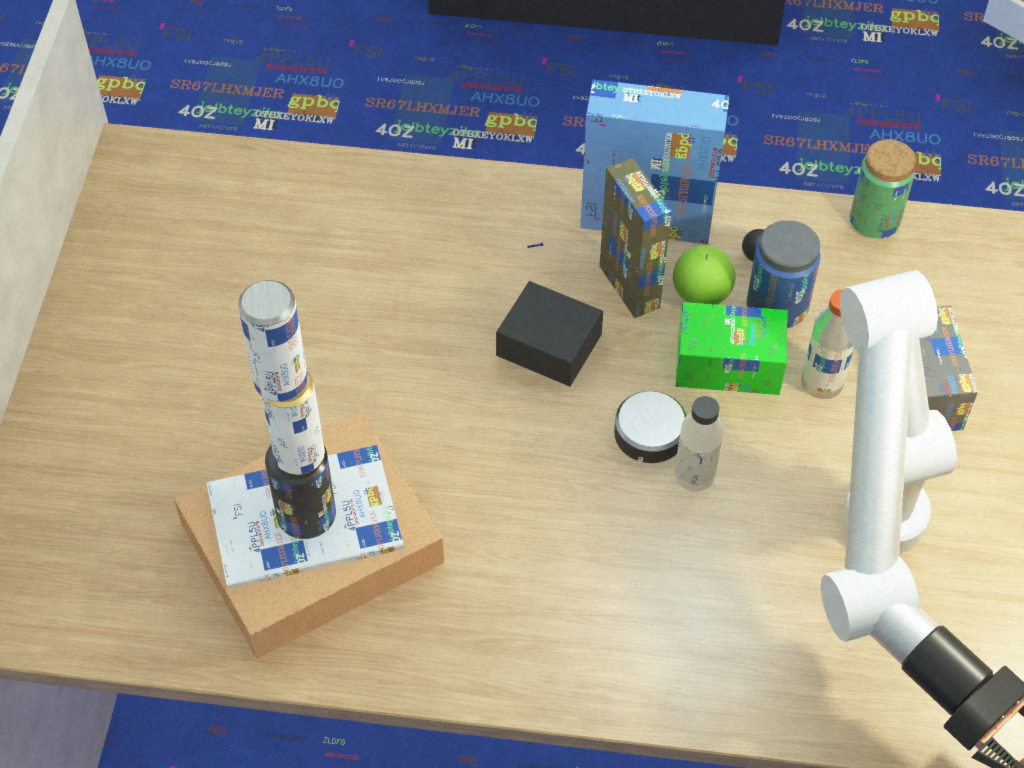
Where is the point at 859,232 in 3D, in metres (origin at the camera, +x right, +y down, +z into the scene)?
(0.446, -0.194, 2.286)

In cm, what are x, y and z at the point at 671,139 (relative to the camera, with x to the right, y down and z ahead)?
(19.1, -29.3, 213.4)

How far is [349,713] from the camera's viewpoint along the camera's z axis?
1926mm

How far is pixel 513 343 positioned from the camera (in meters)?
2.143

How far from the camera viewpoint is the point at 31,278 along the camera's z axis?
218.0 centimetres

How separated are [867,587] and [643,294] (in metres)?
0.521

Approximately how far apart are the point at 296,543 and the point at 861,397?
630 millimetres

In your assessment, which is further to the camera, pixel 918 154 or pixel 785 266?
pixel 918 154

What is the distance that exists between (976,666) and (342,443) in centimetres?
73.9

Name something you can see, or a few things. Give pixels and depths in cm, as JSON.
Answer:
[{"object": "can", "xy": [649, 426], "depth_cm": 208.4}]

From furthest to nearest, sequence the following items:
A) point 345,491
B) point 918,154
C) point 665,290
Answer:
point 918,154
point 665,290
point 345,491

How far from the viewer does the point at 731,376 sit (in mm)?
2129

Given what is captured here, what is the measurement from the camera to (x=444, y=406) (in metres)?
2.141

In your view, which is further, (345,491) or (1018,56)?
(1018,56)

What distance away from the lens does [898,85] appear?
3498mm

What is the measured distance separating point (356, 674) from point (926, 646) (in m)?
0.607

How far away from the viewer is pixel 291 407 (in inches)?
69.13

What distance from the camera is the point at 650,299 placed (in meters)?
2.199
